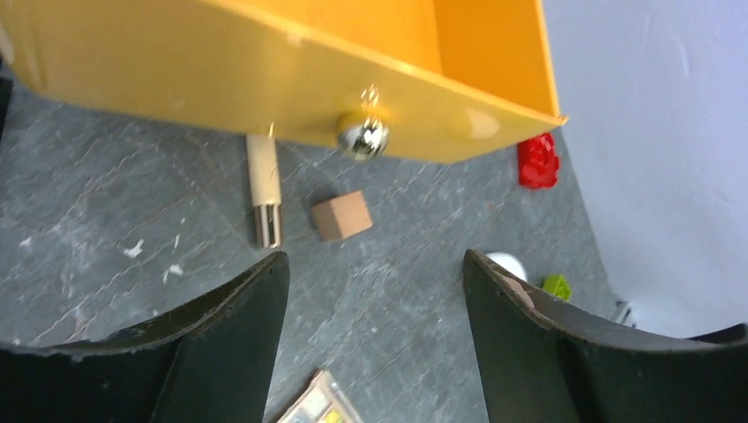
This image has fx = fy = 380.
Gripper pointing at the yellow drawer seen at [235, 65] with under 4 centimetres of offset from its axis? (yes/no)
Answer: No.
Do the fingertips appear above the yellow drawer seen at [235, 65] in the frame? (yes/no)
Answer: No.
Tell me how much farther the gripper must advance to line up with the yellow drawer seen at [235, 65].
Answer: Roughly 2.7 centimetres.
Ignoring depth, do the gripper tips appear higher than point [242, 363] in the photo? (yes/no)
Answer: Yes.
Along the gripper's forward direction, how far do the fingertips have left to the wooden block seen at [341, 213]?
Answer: 9.5 centimetres more.
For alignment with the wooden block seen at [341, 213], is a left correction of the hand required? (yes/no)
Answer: Yes.
